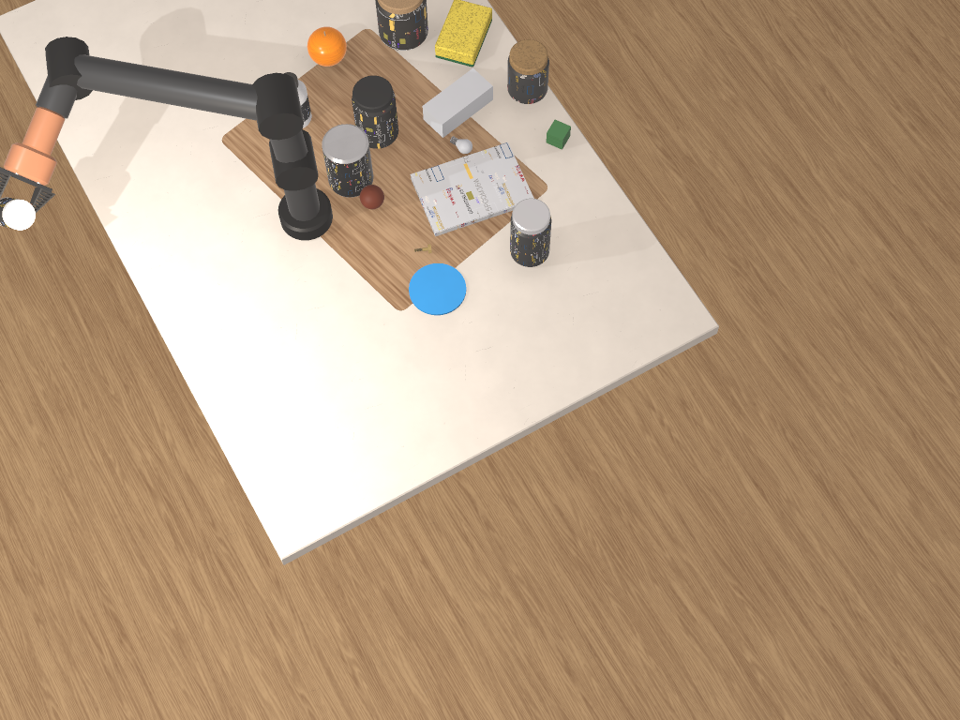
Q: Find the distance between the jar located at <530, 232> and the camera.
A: Roughly 7.6 ft from the viewpoint.
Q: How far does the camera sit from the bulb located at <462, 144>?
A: The depth is 8.1 ft.
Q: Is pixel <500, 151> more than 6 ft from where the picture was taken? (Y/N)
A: Y.
